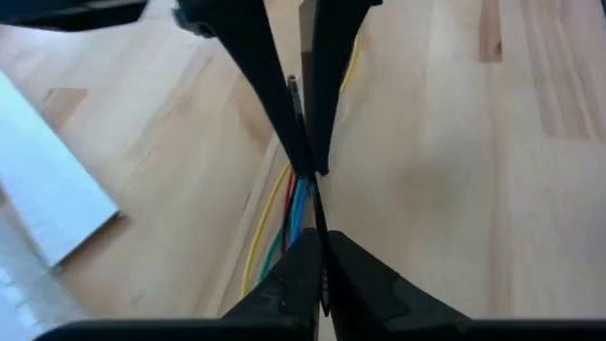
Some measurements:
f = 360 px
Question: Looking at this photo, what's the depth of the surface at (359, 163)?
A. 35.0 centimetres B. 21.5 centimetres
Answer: B

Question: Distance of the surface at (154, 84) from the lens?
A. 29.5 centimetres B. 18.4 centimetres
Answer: A

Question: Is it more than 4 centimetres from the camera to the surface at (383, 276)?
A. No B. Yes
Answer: B

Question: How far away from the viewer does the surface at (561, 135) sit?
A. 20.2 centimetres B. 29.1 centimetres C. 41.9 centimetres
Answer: A

